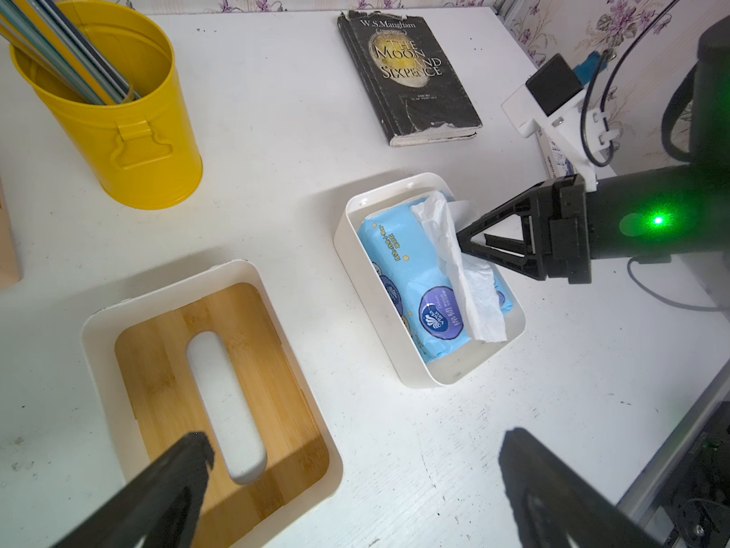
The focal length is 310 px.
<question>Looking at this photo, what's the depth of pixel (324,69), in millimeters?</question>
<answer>About 422mm</answer>
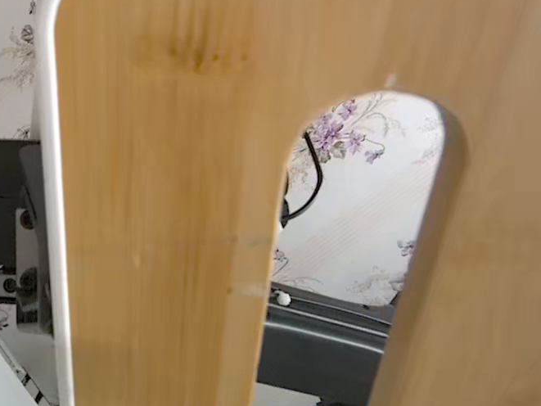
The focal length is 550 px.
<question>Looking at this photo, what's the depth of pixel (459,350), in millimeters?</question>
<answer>About 133mm</answer>
